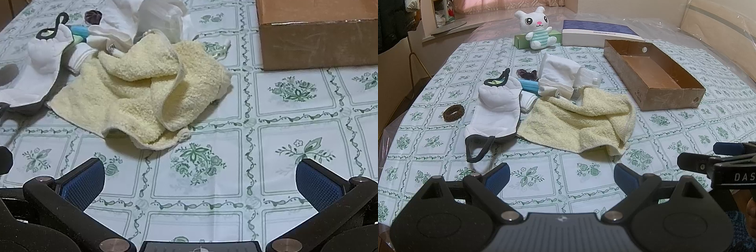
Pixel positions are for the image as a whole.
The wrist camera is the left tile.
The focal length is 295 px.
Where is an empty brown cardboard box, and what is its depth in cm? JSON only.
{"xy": [339, 51], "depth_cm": 31.1}
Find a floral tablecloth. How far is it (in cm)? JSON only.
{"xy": [358, 118], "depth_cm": 26.5}
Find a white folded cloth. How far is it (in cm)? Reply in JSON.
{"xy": [142, 16], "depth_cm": 38.0}
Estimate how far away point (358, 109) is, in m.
0.272
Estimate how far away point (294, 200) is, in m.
0.226
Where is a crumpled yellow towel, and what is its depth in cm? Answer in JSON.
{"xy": [146, 86], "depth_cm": 30.8}
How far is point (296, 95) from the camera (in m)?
0.307
